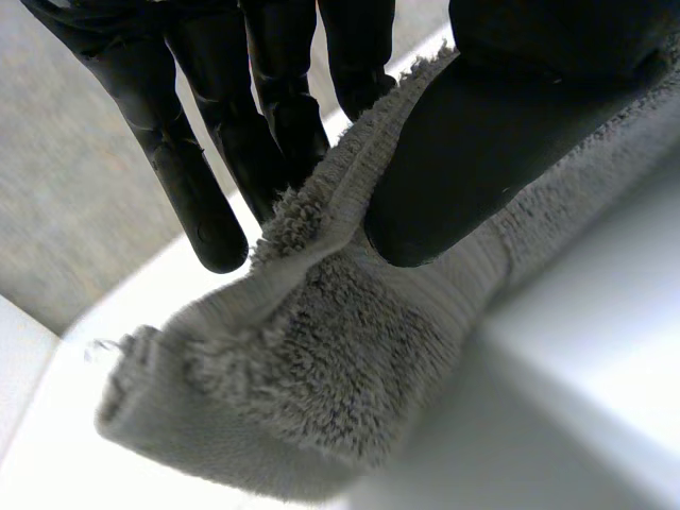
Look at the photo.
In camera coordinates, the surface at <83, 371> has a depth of 501 mm.
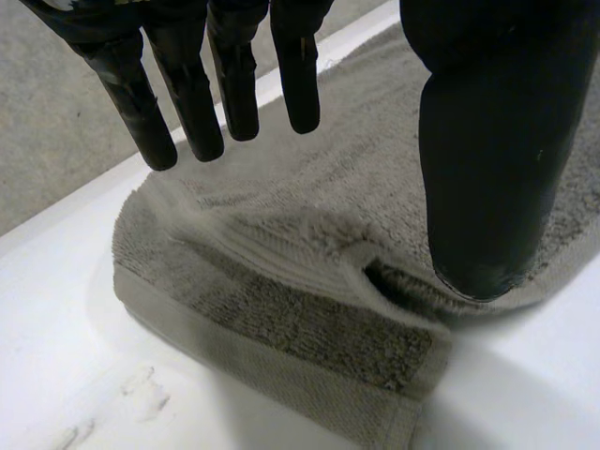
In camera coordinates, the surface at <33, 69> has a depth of 565 mm.
